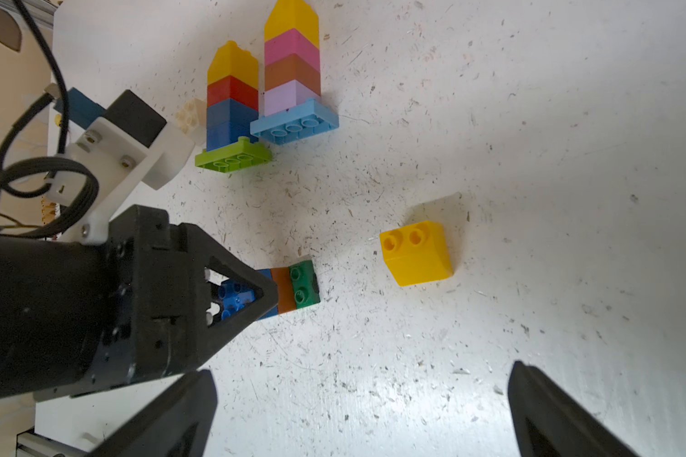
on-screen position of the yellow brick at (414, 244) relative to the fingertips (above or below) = above
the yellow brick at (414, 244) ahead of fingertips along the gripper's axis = 3.3 in
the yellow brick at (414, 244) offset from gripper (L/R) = 1.2 in to the right
